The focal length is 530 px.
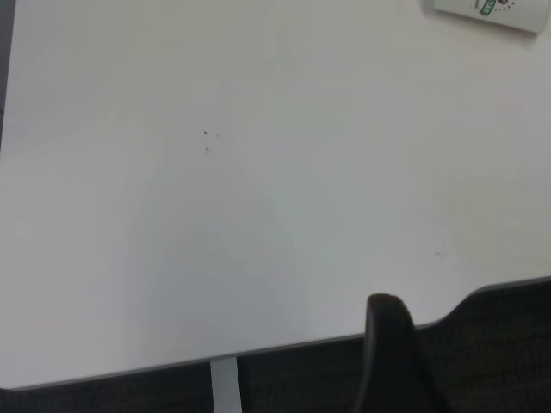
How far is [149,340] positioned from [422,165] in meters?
0.311

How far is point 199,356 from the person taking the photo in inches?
18.34

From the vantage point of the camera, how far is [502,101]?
55.7 centimetres

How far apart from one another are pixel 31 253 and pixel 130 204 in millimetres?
104

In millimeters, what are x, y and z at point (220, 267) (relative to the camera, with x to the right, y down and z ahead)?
(-57, 52, 499)

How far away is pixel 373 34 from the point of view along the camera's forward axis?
60.6 cm

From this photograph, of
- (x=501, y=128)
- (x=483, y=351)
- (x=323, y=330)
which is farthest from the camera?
(x=483, y=351)

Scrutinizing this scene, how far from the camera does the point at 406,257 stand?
492 mm

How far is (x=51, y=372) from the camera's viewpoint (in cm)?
46.7

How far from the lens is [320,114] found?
565 millimetres

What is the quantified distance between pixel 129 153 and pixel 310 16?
0.264 meters

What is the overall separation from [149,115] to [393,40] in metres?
0.285

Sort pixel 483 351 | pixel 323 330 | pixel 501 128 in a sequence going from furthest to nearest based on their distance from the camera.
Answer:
pixel 483 351
pixel 501 128
pixel 323 330

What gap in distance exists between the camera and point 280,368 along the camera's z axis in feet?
4.197

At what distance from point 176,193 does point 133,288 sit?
0.344 ft

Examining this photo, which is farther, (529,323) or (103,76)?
(529,323)

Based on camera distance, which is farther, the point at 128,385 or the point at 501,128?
the point at 128,385

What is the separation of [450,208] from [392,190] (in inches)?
2.27

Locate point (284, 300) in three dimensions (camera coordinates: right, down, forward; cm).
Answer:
(0.3, 8.1, 48.2)

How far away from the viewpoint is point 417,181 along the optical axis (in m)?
0.525

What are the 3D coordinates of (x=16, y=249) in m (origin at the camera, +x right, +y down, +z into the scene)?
(-0.258, 0.036, 0.519)

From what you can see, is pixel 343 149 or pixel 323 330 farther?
pixel 343 149

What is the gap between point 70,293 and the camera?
19.56 inches
